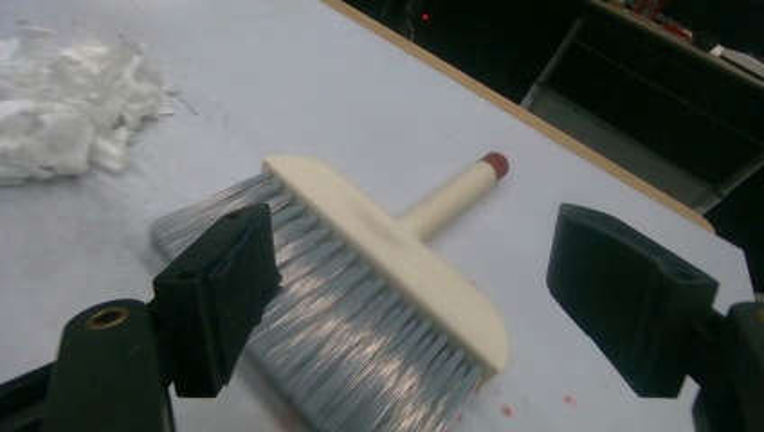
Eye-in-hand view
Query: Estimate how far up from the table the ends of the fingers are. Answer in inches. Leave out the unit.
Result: 3.4
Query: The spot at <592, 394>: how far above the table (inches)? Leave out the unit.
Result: 0.0
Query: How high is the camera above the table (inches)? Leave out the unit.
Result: 6.3
